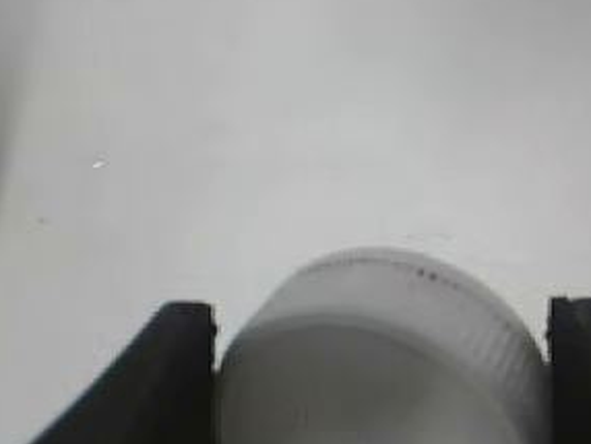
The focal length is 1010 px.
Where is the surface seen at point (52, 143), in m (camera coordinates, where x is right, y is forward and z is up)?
(-0.068, 0.296, 0.023)

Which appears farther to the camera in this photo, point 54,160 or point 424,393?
point 54,160

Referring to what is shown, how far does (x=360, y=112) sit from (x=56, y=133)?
3.50 inches

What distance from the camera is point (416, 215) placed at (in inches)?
10.66

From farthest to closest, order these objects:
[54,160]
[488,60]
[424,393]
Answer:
1. [54,160]
2. [488,60]
3. [424,393]

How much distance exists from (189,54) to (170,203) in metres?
0.04

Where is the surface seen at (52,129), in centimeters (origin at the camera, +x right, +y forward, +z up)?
(-6.8, 29.5, 2.7)

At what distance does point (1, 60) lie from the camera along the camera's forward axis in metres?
0.29

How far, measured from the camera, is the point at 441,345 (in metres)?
0.12

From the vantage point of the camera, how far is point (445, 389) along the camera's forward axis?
4.59 inches

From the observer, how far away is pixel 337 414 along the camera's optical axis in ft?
0.40

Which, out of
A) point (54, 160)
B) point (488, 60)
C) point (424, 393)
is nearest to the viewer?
point (424, 393)

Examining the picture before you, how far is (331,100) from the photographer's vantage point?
268 mm

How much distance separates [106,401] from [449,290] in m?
0.05

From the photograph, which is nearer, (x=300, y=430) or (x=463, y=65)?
(x=300, y=430)

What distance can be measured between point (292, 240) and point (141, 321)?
0.05 metres

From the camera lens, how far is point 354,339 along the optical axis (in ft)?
0.39

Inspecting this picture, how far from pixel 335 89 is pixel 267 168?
1.17 inches

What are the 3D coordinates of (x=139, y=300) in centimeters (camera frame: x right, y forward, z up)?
(-4.5, 30.2, -2.2)

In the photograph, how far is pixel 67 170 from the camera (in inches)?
11.69

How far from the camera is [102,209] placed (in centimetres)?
29.7

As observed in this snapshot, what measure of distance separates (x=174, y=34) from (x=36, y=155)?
5.6cm
